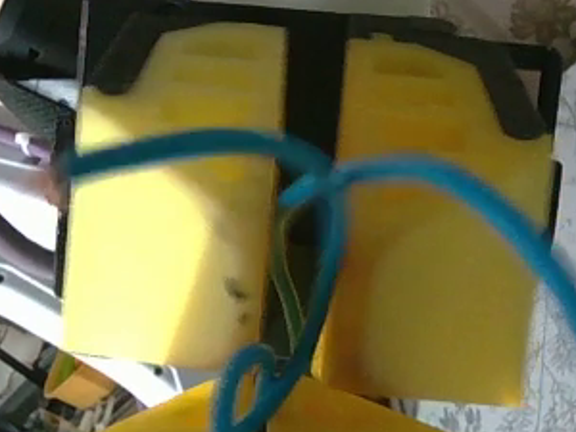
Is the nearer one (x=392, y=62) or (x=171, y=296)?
(x=171, y=296)

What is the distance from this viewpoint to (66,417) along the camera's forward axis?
1.07 metres

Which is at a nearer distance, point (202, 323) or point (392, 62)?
point (202, 323)

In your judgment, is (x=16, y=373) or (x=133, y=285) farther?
(x=16, y=373)

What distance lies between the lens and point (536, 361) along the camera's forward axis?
0.50 meters

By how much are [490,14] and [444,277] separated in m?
0.68

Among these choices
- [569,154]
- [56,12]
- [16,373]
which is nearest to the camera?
[56,12]

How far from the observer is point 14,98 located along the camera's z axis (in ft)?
0.76

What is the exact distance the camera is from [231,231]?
0.07m

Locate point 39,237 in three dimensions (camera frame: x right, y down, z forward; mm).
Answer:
(-102, 8, 306)

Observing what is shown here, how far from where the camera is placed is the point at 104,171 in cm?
7.7

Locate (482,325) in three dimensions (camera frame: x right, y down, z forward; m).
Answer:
(0.020, 0.011, 0.080)

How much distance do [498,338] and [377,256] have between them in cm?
1.9

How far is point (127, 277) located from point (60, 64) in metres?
0.15

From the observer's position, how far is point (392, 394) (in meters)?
0.08

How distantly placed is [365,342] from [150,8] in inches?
3.48

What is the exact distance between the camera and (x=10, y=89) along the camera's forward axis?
225 mm

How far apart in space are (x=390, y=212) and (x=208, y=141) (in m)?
0.02

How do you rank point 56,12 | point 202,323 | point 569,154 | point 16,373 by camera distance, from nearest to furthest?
point 202,323, point 56,12, point 569,154, point 16,373

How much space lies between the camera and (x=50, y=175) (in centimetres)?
30.1

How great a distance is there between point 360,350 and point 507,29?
2.273 ft

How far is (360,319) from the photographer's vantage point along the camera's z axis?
72 millimetres

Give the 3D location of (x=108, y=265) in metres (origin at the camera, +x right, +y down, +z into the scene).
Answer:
(-0.019, 0.005, 0.081)
